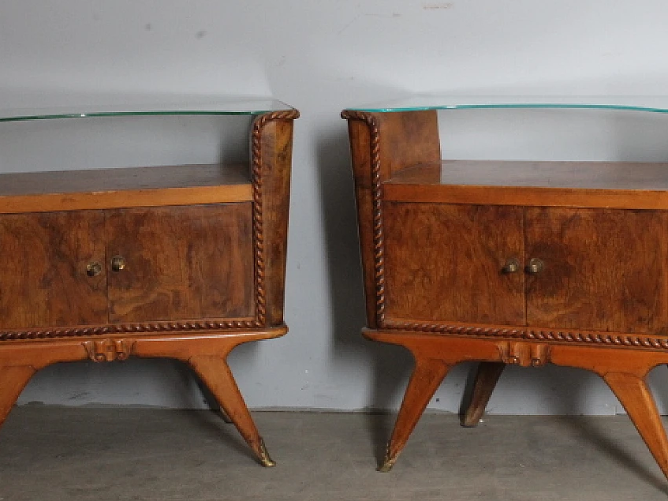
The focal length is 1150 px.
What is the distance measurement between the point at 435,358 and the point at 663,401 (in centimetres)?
71

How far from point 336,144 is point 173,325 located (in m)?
0.66

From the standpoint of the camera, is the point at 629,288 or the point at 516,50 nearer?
the point at 629,288

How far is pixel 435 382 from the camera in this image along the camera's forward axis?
98.7 inches

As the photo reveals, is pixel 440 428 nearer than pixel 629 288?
No

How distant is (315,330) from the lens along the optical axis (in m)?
2.98

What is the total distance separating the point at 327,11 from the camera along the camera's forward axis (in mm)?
2796

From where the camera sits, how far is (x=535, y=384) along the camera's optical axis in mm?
2894

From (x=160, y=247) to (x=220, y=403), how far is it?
1.25 ft

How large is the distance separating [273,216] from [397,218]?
0.27m

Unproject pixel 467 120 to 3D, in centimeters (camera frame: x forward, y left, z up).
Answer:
(279, -32, 32)

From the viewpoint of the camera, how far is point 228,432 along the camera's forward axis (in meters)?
2.84

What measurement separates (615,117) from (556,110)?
138 millimetres

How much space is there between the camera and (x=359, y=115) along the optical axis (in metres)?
2.40

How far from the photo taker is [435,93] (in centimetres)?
278

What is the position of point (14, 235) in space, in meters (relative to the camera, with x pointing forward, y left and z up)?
(2.43, 0.68, 0.03)

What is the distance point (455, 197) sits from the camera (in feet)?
7.77

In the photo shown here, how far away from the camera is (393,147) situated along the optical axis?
2.53m

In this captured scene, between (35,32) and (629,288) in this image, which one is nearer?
(629,288)

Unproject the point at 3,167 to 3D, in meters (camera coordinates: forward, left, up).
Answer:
(2.92, 0.85, 0.21)

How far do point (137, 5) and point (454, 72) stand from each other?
0.81m
